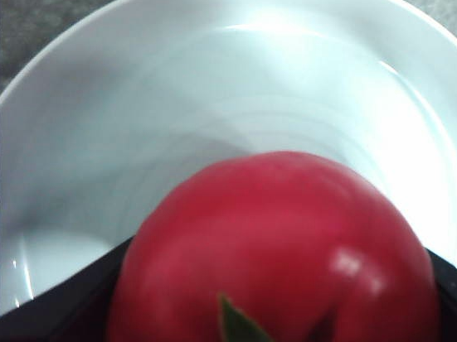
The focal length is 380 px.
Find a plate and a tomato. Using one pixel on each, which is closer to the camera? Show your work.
Plate: pixel (204, 68), depth ≈ 11.7 cm
Tomato: pixel (283, 232), depth ≈ 6.7 cm
Comparison: 6.7 < 11.7
Answer: tomato
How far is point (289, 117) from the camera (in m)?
0.12
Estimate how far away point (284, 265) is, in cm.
6.4
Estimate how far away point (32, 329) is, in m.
0.07
